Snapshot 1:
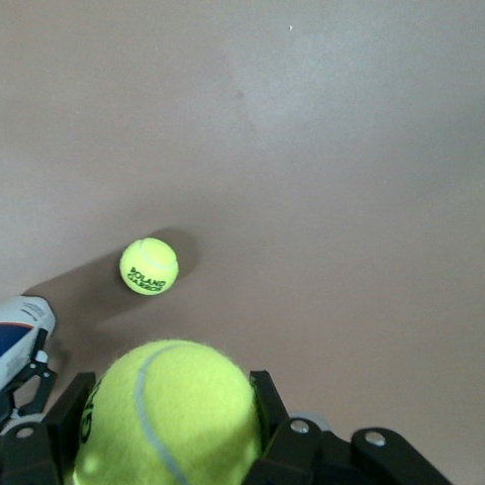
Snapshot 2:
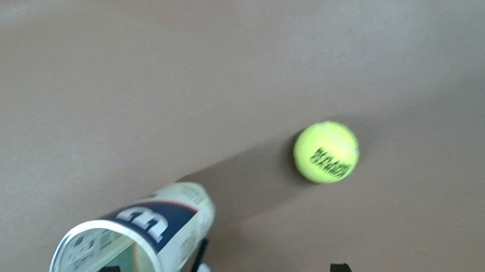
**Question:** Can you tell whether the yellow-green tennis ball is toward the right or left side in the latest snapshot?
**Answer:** Right

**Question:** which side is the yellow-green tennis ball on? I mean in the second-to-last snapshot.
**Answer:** Left

